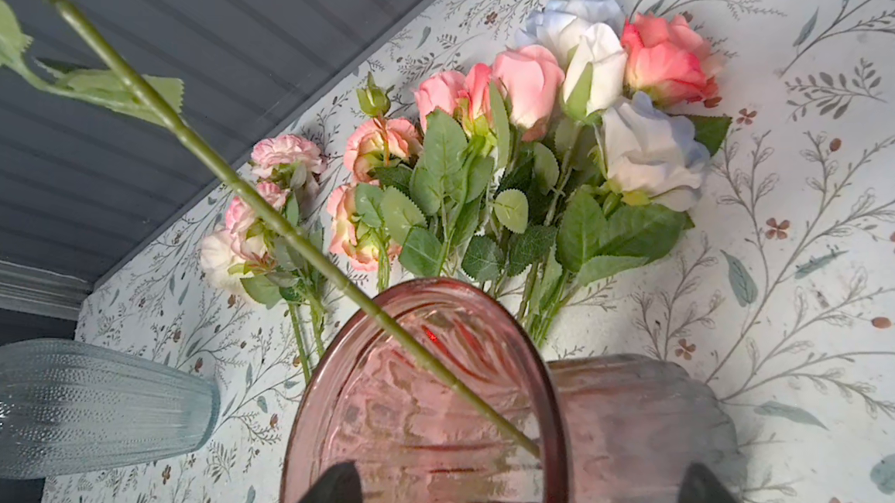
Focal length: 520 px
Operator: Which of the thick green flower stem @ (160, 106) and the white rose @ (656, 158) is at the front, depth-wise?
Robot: The thick green flower stem.
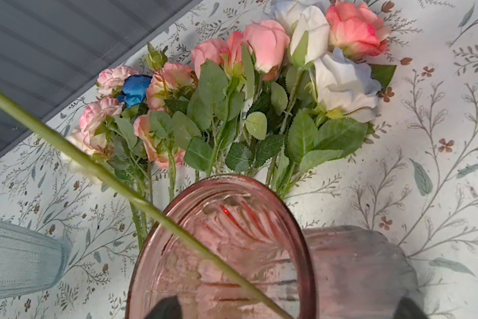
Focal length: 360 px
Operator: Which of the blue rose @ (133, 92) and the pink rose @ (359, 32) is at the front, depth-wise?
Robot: The pink rose.
